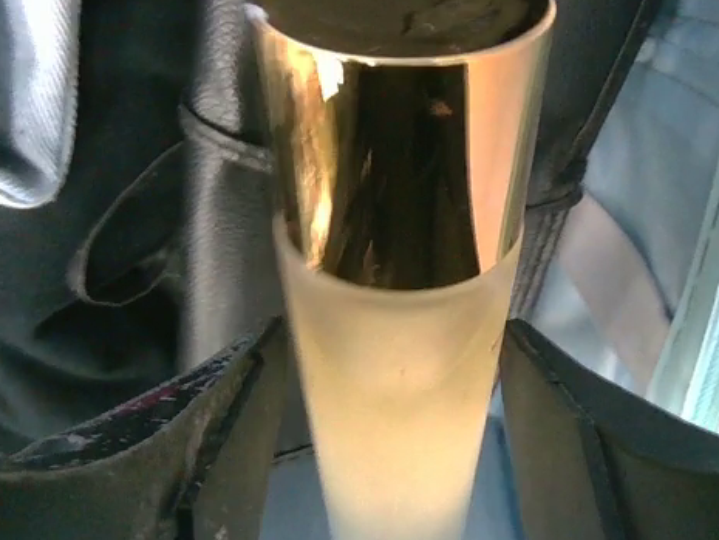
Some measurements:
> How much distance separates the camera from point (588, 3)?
15 cm
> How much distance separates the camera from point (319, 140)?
9 cm
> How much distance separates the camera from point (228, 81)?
14 cm
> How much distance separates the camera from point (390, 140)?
9 cm
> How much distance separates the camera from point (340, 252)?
10 cm
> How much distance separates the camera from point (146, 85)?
15 cm
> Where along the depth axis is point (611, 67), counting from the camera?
16 cm
